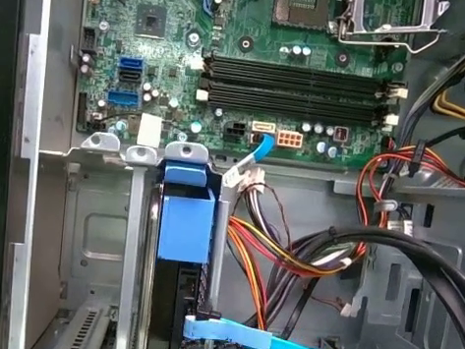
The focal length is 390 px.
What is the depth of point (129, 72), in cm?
28.4
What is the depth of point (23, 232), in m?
0.150
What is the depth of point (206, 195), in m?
0.168
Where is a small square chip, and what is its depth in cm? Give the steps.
Location: (151, 15)
Edges: (149, 36), (153, 5)
Size in the image = √((153 - 149)² + (36 - 5)²) = 31 px
Physical size ≈ 2.3 cm
Depth = focal length · physical size / size in the image = 390 · 2.3 / 31 = 28.9 cm
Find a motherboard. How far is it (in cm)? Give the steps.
Location: (238, 61)
Edges: (79, 59), (402, 75)
Size in the image = √((402 - 79)² + (75 - 59)²) = 323 px
Physical size ≈ 24.7 cm
Depth = focal length · physical size / size in the image = 390 · 24.7 / 323 = 29.8 cm
